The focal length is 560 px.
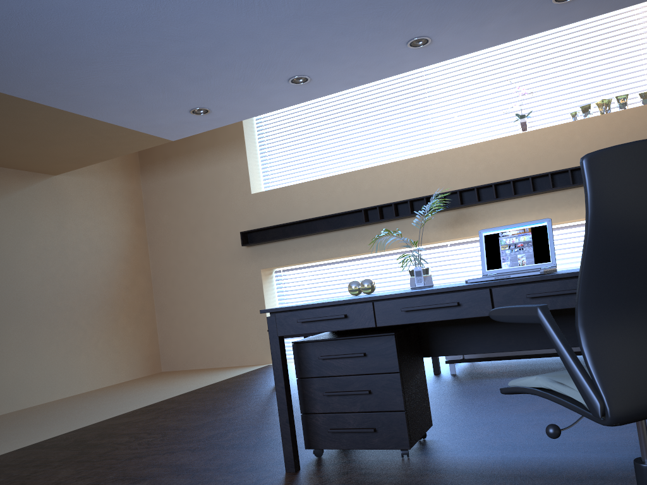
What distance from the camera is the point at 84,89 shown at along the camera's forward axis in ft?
16.5

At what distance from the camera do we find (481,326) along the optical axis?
3.37m

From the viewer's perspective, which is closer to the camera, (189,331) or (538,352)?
(538,352)

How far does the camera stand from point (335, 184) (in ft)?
25.6

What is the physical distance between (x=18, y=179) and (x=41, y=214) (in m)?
0.52

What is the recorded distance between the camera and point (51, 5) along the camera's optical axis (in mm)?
3663

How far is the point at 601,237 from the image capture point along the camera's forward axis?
136 centimetres

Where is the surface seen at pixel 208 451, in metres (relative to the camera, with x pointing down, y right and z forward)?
(1.28, -0.76, 3.70)

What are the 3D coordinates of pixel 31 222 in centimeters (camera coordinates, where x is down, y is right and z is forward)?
(-45, -382, 734)

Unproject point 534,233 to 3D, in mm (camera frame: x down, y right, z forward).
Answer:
(-123, 1108, 2946)

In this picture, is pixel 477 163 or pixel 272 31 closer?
pixel 272 31

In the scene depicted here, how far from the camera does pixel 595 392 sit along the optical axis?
1384mm

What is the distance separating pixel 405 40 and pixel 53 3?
277 cm

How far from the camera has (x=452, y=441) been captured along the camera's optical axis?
3220 mm

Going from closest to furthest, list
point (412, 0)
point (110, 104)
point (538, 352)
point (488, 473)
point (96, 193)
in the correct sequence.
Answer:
point (488, 473)
point (412, 0)
point (538, 352)
point (110, 104)
point (96, 193)

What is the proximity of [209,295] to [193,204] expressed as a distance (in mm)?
1468

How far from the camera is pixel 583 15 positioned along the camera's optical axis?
4.85 metres

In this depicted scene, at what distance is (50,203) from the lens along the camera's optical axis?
7638 mm

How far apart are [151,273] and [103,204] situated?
1365 millimetres

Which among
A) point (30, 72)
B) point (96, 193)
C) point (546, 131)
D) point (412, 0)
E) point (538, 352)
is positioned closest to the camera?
point (412, 0)

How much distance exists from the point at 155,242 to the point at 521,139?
580 cm

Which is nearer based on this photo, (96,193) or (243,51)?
(243,51)

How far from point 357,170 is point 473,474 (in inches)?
216
